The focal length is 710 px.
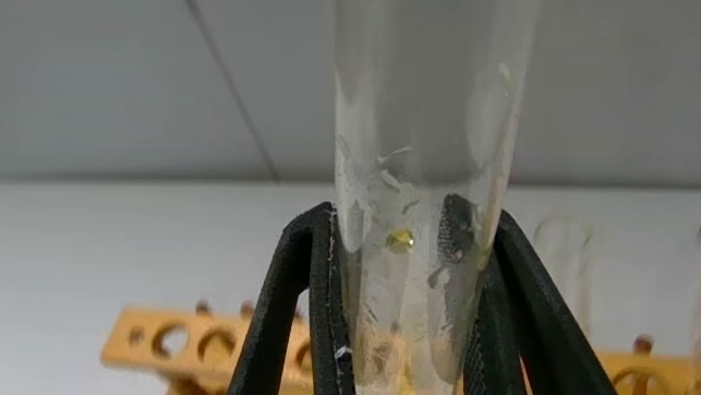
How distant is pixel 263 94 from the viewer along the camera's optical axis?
0.526m

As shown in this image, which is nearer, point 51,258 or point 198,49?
point 198,49

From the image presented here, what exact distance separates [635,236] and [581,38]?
0.132 m

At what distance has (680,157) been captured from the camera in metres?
0.457

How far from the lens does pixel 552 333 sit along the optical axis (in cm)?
13.8

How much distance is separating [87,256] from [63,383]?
0.127m

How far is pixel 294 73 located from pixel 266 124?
62mm

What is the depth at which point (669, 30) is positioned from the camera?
39.7cm

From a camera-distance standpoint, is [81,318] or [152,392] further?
[81,318]

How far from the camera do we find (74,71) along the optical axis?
55.6 centimetres

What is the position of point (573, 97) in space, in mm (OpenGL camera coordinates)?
(138, 61, -448)

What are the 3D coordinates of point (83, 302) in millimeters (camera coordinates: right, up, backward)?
(-210, -83, -551)

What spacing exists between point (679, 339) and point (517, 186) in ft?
0.528

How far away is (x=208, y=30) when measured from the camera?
0.492 m

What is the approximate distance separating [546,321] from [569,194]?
37.3 centimetres

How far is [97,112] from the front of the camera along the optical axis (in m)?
0.589

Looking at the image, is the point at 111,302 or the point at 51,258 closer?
the point at 111,302

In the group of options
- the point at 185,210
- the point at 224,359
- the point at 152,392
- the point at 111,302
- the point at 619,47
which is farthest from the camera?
the point at 185,210

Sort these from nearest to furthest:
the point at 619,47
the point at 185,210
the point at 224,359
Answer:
1. the point at 224,359
2. the point at 619,47
3. the point at 185,210

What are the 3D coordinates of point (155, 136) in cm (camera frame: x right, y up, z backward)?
(-16.2, 4.9, -59.4)

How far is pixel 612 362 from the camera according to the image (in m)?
0.303

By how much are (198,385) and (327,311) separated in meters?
0.305

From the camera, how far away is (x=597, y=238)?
18.16 inches
